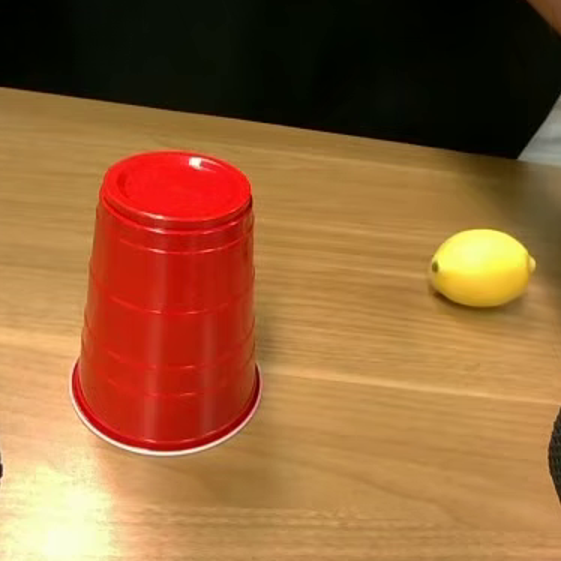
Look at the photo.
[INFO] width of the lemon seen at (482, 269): 2.6 inches
